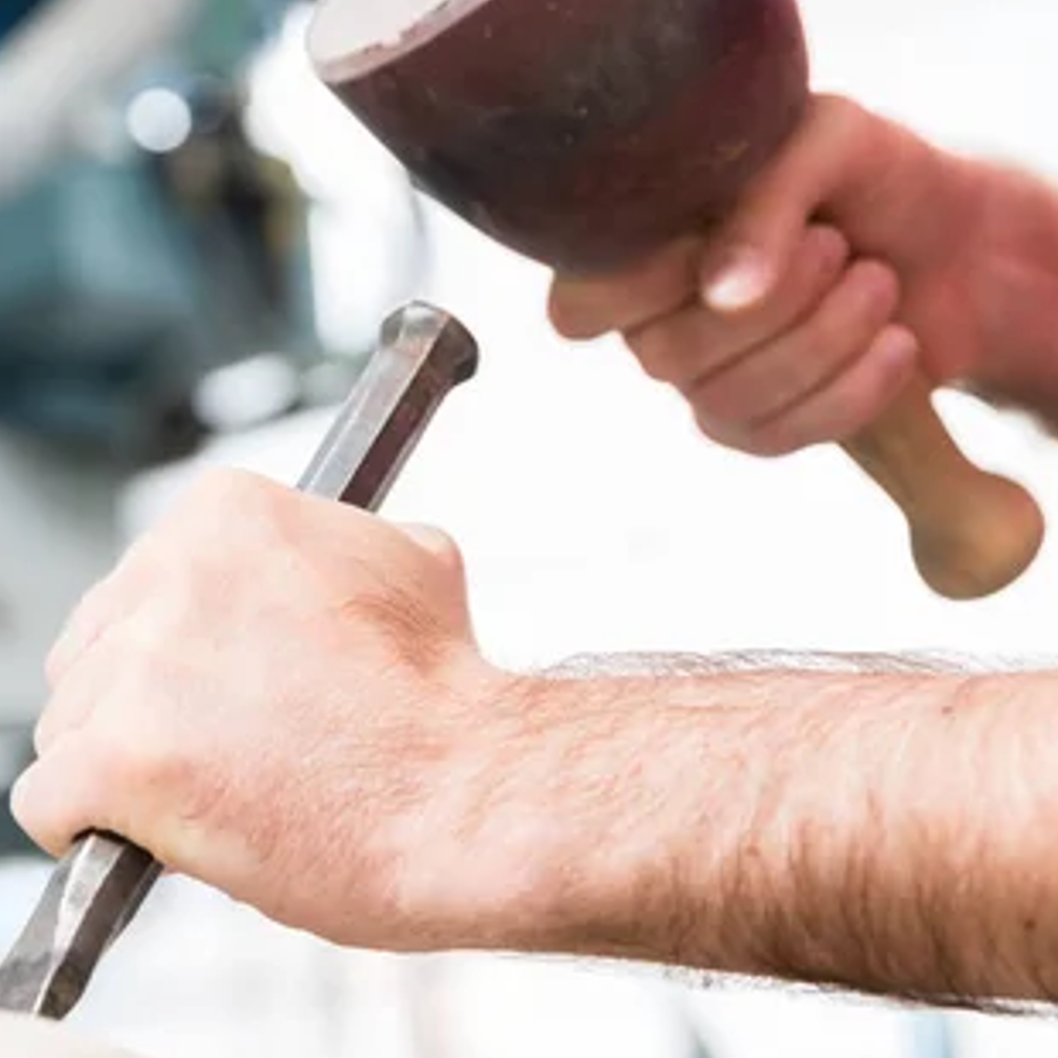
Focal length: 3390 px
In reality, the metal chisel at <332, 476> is 16 millimetres wide.
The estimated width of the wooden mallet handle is 27 millimetres.
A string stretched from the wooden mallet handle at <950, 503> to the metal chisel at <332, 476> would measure 234 millimetres.
